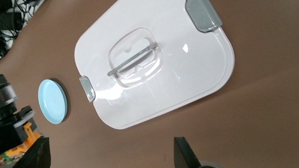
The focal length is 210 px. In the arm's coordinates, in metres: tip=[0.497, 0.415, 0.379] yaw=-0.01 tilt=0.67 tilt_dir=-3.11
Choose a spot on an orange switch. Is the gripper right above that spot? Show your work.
Orange switch: pixel (7, 154)
Where the gripper would land: (204, 84)
Error right in the image ≈ -0.160 m
Error up in the image ≈ -0.062 m
Image right, in the arm's axes = (cos(yaw), sin(yaw)) = (cos(-0.01), sin(-0.01)) = (1.000, -0.010)
Image up, in the arm's axes = (-sin(yaw), cos(yaw)) = (0.010, 1.000)
Move = error right × image right + error up × image up = -0.160 × (1.000, -0.010) + (-0.062) × (0.010, 1.000) = (-0.161, -0.060) m
Target = tip + move = (0.497, 0.415) + (-0.161, -0.060) = (0.336, 0.355) m
Distance to move = √((-0.161)² + (-0.060)²) = 0.172 m
Lined up (within 0.02 m)? 0.172 ≥ 0.02, so no
